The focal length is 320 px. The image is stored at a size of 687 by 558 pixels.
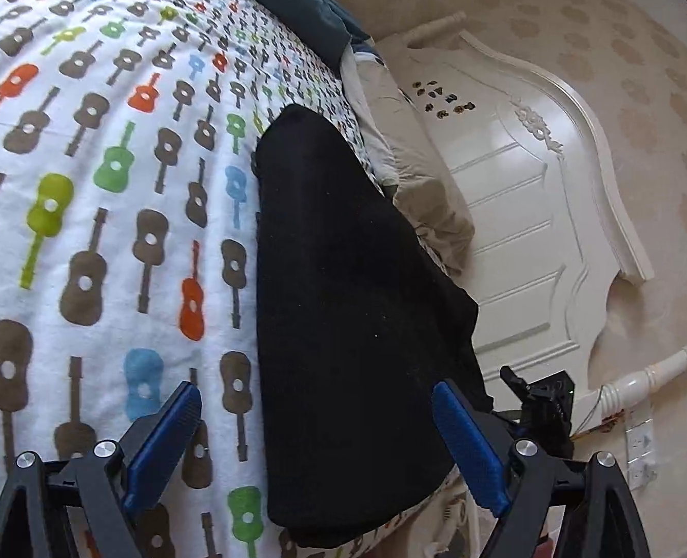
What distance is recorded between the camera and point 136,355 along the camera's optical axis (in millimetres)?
95

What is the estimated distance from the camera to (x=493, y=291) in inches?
28.57

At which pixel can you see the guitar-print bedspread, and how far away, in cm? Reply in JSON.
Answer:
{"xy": [61, 213], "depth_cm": 8.1}

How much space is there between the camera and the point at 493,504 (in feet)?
0.183

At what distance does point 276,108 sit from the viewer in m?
0.299

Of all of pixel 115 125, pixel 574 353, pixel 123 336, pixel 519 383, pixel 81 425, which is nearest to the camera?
pixel 81 425

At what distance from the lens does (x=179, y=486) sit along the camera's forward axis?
0.286 ft

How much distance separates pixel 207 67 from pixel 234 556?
13.10 inches

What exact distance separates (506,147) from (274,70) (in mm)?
730

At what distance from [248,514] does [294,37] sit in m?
0.760

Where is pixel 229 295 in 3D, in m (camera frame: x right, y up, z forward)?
(-0.056, -0.008, 0.149)

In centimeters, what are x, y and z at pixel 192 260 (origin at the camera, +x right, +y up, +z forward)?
(-7.0, 1.0, 13.6)

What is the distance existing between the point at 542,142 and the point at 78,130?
3.337ft

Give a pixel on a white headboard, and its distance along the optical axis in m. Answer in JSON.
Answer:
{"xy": [538, 213], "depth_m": 0.708}

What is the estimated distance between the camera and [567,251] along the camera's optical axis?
64.8cm

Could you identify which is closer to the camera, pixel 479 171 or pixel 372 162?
pixel 372 162

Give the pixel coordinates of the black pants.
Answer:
[348, 325]

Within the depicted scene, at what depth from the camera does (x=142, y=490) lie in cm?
5.4

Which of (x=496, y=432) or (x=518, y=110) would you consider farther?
(x=518, y=110)

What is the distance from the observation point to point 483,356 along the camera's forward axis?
27.42 inches
